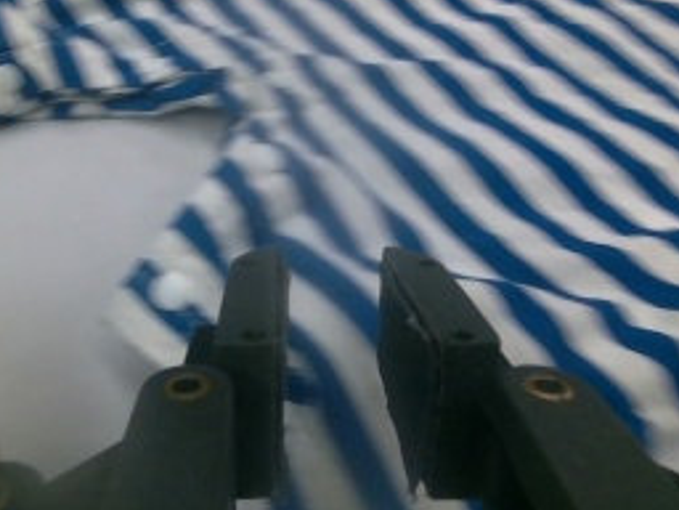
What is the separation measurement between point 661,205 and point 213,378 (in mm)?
159

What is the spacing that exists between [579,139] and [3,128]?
0.618 ft

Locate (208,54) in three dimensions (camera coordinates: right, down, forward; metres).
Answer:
(-0.046, -0.070, 0.197)

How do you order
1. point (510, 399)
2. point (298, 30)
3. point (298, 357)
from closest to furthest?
point (510, 399) → point (298, 357) → point (298, 30)

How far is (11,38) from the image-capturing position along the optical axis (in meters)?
0.19

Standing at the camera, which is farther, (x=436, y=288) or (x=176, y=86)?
(x=176, y=86)

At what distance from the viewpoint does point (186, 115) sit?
0.620 ft

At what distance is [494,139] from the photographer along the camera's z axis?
0.19m

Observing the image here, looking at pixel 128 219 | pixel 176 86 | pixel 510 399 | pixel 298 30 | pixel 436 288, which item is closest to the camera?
pixel 510 399

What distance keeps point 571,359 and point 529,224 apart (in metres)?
0.05

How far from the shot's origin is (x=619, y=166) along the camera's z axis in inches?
7.37

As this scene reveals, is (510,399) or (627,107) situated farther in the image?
(627,107)

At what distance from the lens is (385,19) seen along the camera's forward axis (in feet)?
0.73

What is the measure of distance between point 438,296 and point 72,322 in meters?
0.10

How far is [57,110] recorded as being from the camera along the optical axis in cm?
18.5

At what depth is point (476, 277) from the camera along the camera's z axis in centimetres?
15.9

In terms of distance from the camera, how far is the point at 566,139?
0.19 meters

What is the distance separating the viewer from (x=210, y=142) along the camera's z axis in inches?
7.21

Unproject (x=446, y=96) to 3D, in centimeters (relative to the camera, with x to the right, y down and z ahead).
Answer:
(3.5, -5.3, 19.7)

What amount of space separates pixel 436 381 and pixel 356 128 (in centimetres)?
12.4

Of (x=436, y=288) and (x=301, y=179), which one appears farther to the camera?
(x=301, y=179)

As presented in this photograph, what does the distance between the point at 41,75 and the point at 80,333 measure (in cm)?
9.6

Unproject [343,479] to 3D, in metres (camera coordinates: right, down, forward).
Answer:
(0.000, 0.043, 0.110)
